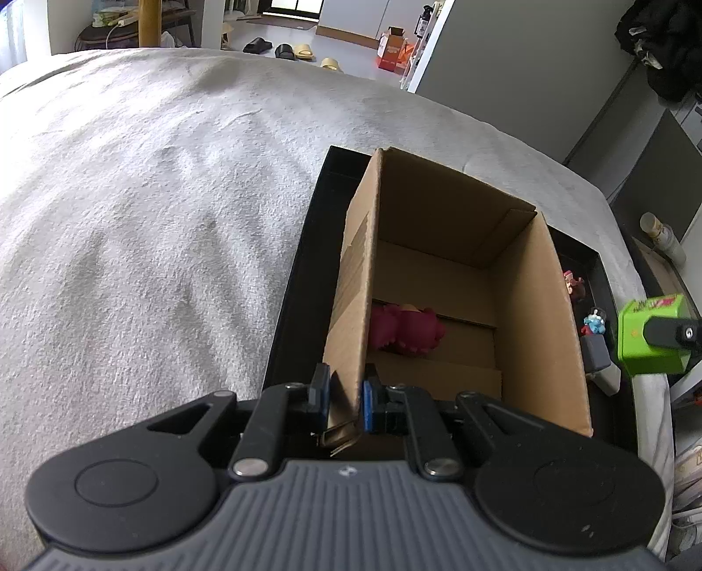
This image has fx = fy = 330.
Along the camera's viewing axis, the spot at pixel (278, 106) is 45.6 centimetres out.
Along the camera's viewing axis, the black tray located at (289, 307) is 24.9 centimetres out.
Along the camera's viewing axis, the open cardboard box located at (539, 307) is 22.5 centimetres out.
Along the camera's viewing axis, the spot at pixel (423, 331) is 23.0 centimetres out.
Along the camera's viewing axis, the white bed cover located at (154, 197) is 29.2 centimetres out.
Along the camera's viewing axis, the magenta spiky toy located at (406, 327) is 22.8 centimetres out.
